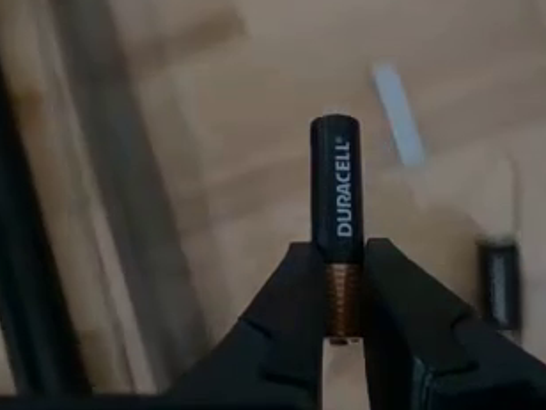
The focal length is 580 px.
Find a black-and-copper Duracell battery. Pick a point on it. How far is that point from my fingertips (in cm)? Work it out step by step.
Where the fingertips would meet: pixel (323, 272), depth ≈ 11.0 cm
Black-and-copper Duracell battery: pixel (334, 130), depth ≈ 10.8 cm
Forward = object depth − fingertip depth = 10.8 − 11.0 = -0.2 cm
Right of the fingertips ≈ 0.2 cm
Down from the fingertips ≈ -2.7 cm
Distance = √(forward² + right² + down²) = √((-0.2)² + 0.2² + (-2.7)²) = 2.7 cm
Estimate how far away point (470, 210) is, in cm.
21.3
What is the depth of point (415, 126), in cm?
21.9
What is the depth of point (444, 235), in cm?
21.4
